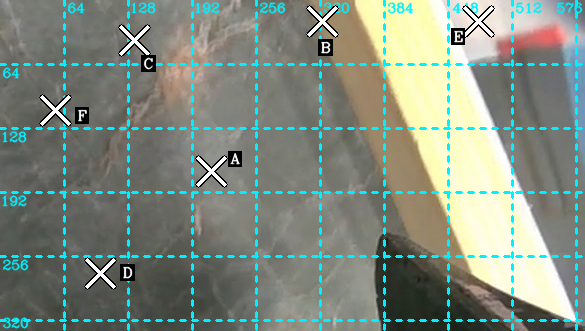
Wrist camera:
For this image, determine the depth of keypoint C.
Looks like 6.5 inches.
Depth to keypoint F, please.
6.1 inches or so.
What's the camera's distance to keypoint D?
Estimated at 6.1 inches.
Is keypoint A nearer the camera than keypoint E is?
yes
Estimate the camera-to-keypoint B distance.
Looks like 7.3 inches.
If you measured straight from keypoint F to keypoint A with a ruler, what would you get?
It comes to 1.6 inches.
